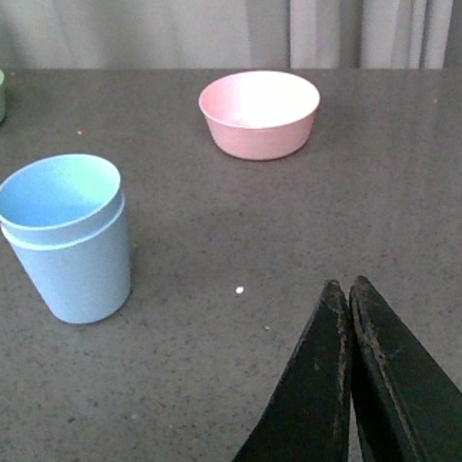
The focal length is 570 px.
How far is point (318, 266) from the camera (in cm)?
43.5
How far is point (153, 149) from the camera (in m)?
0.579
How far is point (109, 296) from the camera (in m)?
0.381
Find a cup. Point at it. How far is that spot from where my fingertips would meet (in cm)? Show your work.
Where the fingertips would meet: at (343, 293), depth ≈ 10.0 cm
Cup: at (59, 208), depth ≈ 39.5 cm
Forward = object depth - fingertip depth = 39.5 - 10.0 = 29.5 cm
Right of the fingertips ≈ -17.5 cm
Down from the fingertips ≈ 0.7 cm
Distance = √(forward² + right² + down²) = √(29.5² + (-17.5)² + 0.7²) = 34.3 cm
